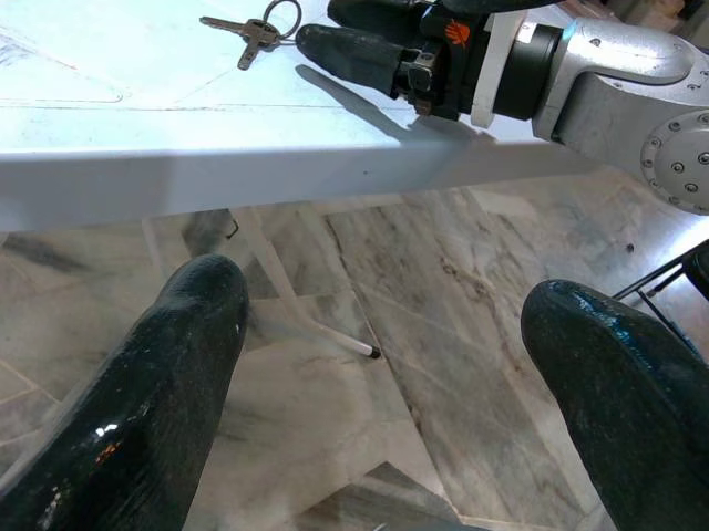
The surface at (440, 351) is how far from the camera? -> 109.5 cm
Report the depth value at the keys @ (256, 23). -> 27.4 cm
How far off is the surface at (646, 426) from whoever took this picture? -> 6.5 cm
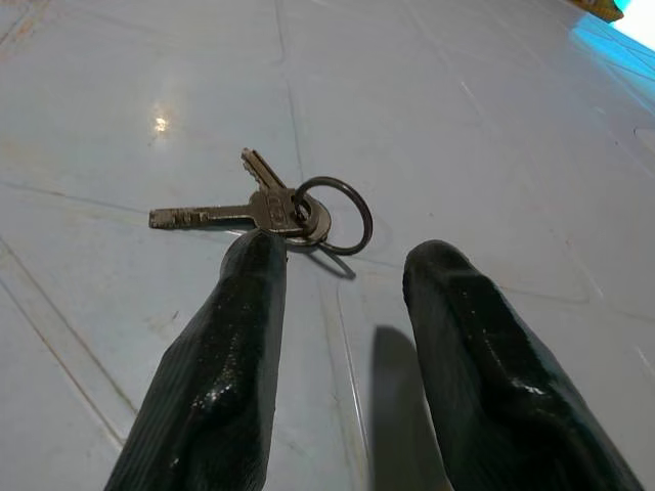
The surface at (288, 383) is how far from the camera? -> 10.1 cm
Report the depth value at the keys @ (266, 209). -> 13.3 cm
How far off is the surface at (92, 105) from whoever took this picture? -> 14.8 cm
